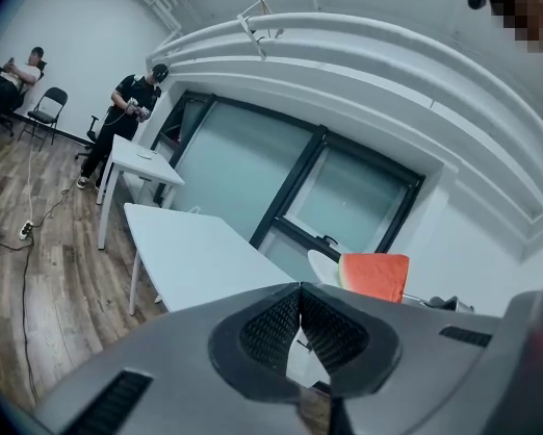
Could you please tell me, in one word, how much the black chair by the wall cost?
Unknown
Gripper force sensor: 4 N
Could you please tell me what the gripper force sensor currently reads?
It reads 4 N.
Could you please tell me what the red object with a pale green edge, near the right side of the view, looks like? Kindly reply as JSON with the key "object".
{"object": "watermelon slice"}
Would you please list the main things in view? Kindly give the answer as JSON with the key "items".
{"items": ["watermelon slice", "white tables", "black chairs", "people", "windows", "ceiling pipes", "cables", "wood-look floor", "gripper"]}
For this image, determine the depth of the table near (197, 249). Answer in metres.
Roughly 0.62 m from the viewpoint.
